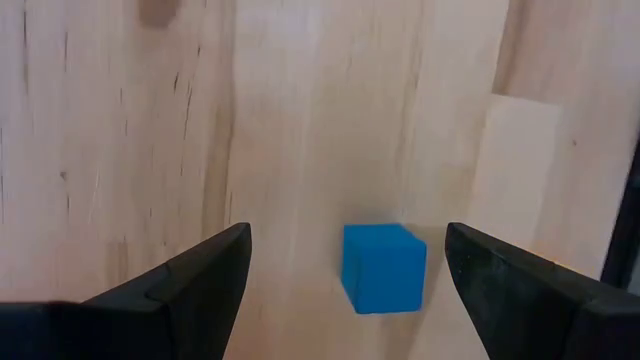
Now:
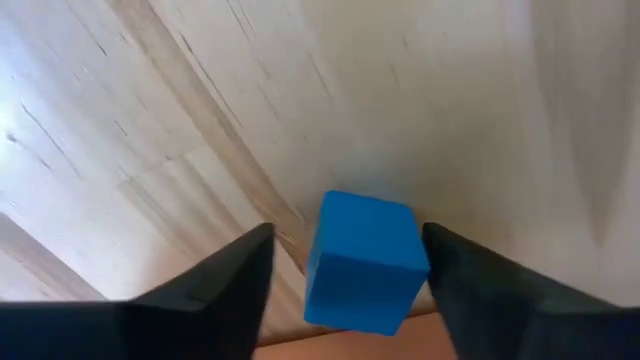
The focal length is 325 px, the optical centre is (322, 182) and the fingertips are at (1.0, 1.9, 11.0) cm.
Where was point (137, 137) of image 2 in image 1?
[156, 223]
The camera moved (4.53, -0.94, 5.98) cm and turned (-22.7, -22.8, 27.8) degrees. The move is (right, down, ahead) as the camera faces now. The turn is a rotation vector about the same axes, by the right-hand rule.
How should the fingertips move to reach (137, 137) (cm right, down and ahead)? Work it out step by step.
Same point in image 1: (156, 223)
Lens distortion: small
With the camera's turn undone = (156, 223) rotated by (22.7, 22.8, -27.8) degrees = (299, 134)
Shift in x = 299 − 137 = 162 px
Pixels from centre = 299 − 322 = -23 px
Depth = (focal length × move right − pixels from centre × move ahead) ÷ shift = (325 × 4.53 − (-23) × 5.98) ÷ 162 = (1472.25 − (-137.54)) ÷ 162 = 1609.79 ÷ 162 = 9.9 cm
Right of the camera = (x − centre x) × depth ÷ focal length = (137 − 322) × 9.9 ÷ 325 = -5.6 cm
Down from the camera = (y − centre y) × depth ÷ focal length = (137 − 182) × 9.9 ÷ 325 = -1.4 cm
From the fingertips = (right, down, depth) − fingertips = (-5.6, -1.4, 9.9) − (1.0, 1.9, 11.0) = (-6.6, -3.3, -1.1) cm
Between the fingers? no
